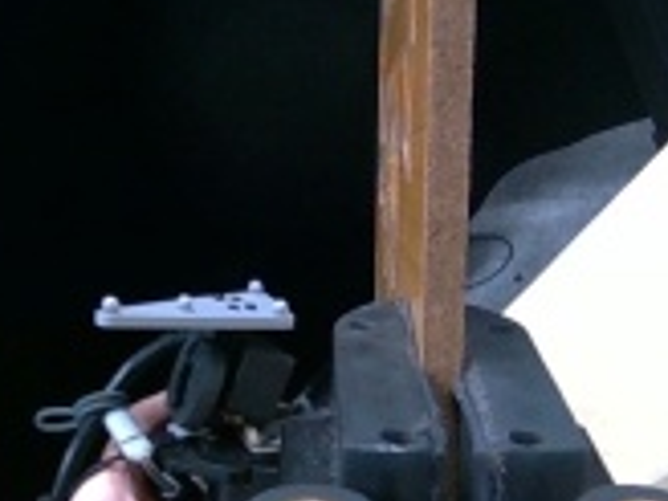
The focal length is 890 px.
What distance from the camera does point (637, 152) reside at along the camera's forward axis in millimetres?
1777

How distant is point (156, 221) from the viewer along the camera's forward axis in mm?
1298

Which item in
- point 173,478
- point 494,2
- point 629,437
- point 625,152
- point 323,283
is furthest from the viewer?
point 625,152

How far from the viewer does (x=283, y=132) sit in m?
1.387

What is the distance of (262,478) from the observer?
0.314 m

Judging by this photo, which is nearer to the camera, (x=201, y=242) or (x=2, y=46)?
(x=2, y=46)

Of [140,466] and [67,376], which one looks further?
[67,376]

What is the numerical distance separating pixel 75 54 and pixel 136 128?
0.126 metres

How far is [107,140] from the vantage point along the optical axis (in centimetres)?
125.3

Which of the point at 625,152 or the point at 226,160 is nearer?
the point at 226,160

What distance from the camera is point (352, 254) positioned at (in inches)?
57.89

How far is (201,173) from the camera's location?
1326mm

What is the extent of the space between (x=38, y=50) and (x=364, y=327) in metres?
1.182

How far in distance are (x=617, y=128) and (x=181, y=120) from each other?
103.8 centimetres

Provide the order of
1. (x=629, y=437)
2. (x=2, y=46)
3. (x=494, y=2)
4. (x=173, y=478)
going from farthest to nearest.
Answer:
(x=494, y=2) > (x=2, y=46) > (x=629, y=437) > (x=173, y=478)

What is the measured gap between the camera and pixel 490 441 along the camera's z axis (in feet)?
0.261

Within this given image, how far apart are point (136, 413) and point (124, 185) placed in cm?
96.1

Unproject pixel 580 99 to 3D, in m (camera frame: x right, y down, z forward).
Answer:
(0.469, -0.284, 1.702)

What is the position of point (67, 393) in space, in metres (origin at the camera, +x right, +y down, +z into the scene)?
(-0.379, 0.204, 1.246)

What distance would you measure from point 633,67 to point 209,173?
798mm

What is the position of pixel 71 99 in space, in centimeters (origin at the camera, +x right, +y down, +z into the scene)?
(-35.7, -20.3, 122.3)

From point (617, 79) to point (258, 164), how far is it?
77.8 centimetres

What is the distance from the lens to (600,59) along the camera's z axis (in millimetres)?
1700
